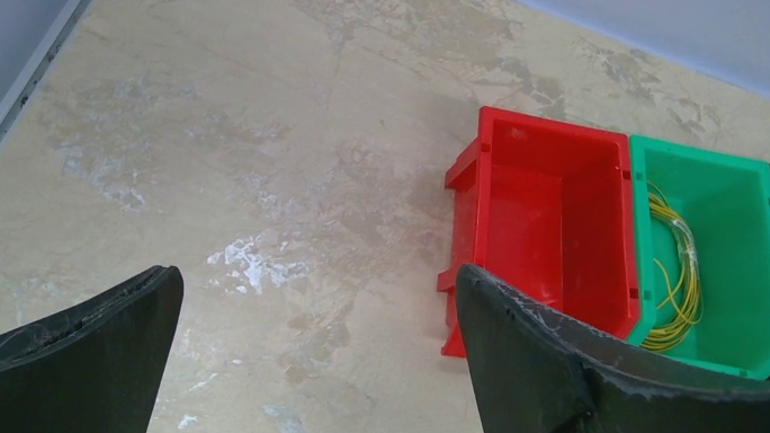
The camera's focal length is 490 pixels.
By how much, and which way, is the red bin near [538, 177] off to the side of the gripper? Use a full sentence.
To be in line with the red bin near [538, 177], the fingertips should slide 18.5 centimetres to the right.

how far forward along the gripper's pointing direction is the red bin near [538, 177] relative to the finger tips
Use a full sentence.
In the pointing direction, the distance still to close between the jaws and the red bin near [538, 177] is 22.1 centimetres.

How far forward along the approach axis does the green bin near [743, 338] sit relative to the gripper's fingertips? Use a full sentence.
Along the tool axis, the green bin near [743, 338] sits beyond the tool tip by 8.4 centimetres.

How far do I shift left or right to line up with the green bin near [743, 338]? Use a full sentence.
The left-right offset of the green bin near [743, 338] with respect to the end effector is 31.7 centimetres to the right.

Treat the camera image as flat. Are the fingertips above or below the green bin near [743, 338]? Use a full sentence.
The fingertips appear above the green bin near [743, 338] in the camera image.

